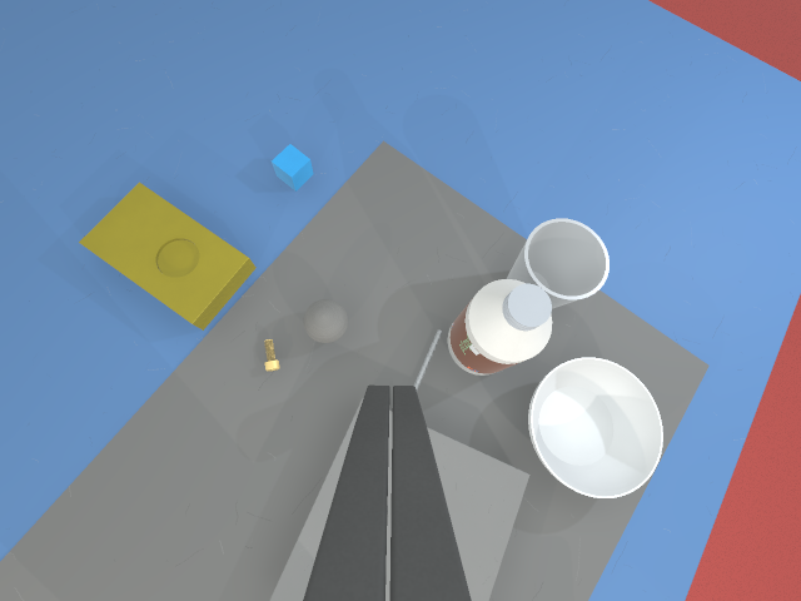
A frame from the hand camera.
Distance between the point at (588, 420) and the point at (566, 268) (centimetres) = 14.2
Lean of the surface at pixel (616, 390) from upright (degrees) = 33
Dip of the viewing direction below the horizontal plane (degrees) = 74
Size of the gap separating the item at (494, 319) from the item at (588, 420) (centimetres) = 2.6
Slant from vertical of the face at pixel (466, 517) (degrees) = 90
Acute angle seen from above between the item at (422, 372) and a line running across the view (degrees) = 66
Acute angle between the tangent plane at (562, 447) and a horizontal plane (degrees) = 0
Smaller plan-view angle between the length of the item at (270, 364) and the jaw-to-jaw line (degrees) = 76
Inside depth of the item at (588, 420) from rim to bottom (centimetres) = 3.8
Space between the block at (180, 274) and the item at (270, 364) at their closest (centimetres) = 5.5
